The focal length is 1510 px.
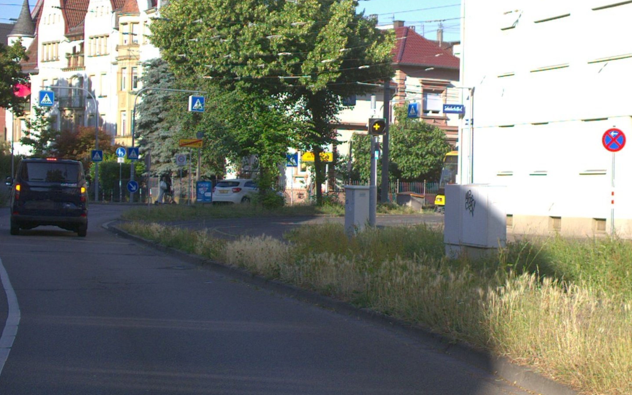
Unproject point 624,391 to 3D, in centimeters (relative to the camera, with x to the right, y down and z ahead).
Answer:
(191, 119, 932)

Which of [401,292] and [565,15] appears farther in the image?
[565,15]

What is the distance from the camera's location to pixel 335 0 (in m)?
68.1

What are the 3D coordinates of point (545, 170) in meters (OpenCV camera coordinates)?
(6.75, -0.80, 44.33)

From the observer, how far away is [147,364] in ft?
40.9

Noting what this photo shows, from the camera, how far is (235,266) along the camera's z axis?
24880mm

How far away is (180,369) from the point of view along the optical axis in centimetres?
1208

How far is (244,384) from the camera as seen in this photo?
11.2m

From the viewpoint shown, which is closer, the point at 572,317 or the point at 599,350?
the point at 599,350

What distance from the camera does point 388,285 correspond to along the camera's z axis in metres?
16.5

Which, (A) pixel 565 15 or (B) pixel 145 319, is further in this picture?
(A) pixel 565 15

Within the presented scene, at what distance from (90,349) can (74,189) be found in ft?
82.3

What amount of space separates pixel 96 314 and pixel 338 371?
18.6 ft

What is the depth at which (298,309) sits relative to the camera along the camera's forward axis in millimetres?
17574

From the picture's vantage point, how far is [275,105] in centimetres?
6547

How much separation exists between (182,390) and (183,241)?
70.4ft

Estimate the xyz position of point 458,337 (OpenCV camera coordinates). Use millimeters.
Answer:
(1252, 1215, 13224)

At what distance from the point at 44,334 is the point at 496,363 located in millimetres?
5089

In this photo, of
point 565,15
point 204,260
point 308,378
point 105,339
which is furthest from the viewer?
point 565,15

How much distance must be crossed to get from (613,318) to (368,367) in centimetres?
199

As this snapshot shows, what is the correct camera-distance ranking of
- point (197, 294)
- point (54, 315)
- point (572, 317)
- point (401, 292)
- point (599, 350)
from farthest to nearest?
point (197, 294), point (54, 315), point (401, 292), point (572, 317), point (599, 350)

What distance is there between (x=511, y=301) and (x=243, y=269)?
36.6 ft

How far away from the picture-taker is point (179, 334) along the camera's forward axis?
15.0m
